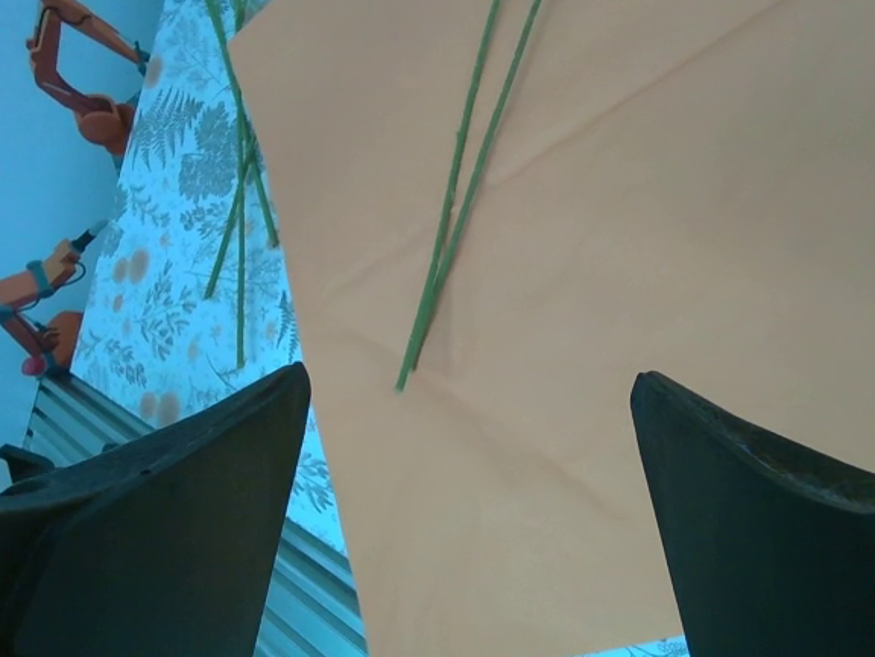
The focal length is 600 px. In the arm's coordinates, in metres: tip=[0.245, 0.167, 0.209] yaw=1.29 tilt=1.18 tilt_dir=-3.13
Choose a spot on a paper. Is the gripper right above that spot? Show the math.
Paper: at (717, 207)
Spot straight below the gripper: (689, 410)
Offset right in the picture: about 0.023 m
Offset up in the picture: about 0.104 m
Picture right, in the arm's axes = (cos(yaw), sin(yaw)) = (cos(1.29), sin(1.29)) = (0.277, 0.961)
Picture up, in the arm's axes = (-sin(yaw), cos(yaw)) = (-0.961, 0.277)
Move = offset right * picture right + offset up * picture up = 0.023 * (0.277, 0.961) + 0.104 * (-0.961, 0.277) = (-0.094, 0.051) m
Goal = tip + move = (0.245, 0.167) + (-0.094, 0.051) = (0.151, 0.218) m
Distance to move = sqrt((-0.094)^2 + 0.051^2) = 0.107 m
Lined up (within 0.02 m)? 0.107 >= 0.02, so no
